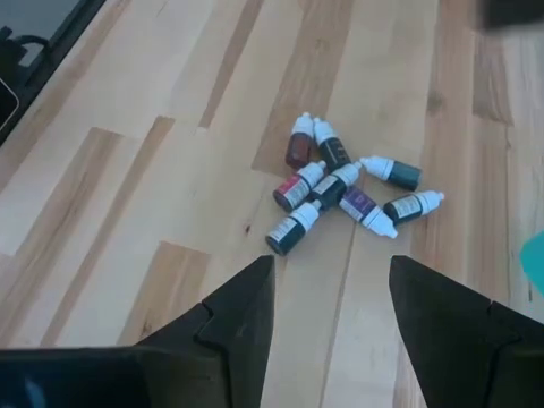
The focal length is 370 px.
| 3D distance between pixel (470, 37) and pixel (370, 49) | 4.6 inches |
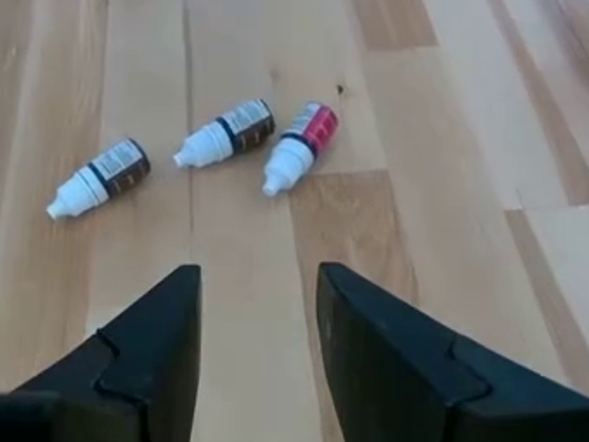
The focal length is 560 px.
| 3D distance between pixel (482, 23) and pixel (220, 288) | 8.0 inches |
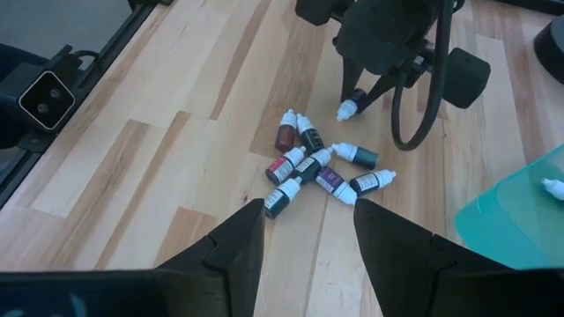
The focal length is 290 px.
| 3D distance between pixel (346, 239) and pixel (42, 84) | 12.1 inches |
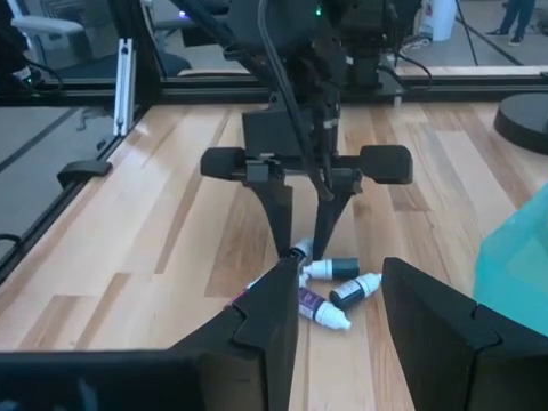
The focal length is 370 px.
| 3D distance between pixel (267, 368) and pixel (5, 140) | 114.5 inches |
